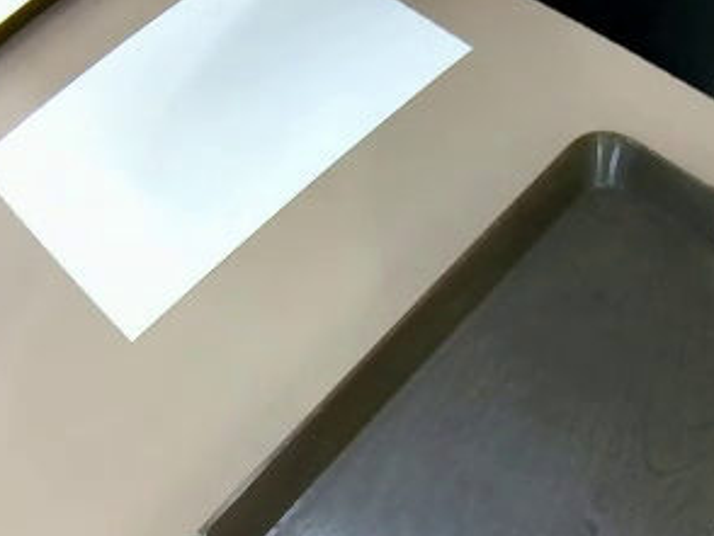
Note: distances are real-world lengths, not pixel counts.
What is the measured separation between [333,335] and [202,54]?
25.5 cm

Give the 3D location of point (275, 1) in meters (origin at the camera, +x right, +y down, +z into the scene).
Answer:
(-0.065, -0.203, 0.649)

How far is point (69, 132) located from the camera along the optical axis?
613 mm

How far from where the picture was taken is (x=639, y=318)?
18.72 inches

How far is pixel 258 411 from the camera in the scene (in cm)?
48.7

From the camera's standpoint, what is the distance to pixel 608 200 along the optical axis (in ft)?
1.68

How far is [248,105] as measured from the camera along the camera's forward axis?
598 millimetres

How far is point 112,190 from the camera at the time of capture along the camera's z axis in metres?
0.58

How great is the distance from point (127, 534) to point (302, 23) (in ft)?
1.24

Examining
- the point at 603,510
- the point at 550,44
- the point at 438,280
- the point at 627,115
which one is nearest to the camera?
the point at 603,510

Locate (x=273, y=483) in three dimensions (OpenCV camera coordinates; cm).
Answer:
(-4.4, 11.0, 44.2)

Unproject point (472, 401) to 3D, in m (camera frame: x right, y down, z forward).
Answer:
(0.061, 0.072, 0.466)

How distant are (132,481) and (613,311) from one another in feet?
0.95

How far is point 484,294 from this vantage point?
0.49 m

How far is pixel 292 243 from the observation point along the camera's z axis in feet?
1.76

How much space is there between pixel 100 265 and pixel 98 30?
0.22 metres

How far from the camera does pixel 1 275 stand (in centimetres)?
56.1

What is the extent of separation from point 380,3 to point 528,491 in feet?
1.23

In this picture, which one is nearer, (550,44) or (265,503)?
(265,503)

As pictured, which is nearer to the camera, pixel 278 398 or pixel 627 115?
pixel 278 398

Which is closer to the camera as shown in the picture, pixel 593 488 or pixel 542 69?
pixel 593 488

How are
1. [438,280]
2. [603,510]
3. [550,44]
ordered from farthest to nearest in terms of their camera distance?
[550,44], [438,280], [603,510]

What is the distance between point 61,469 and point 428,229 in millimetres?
261
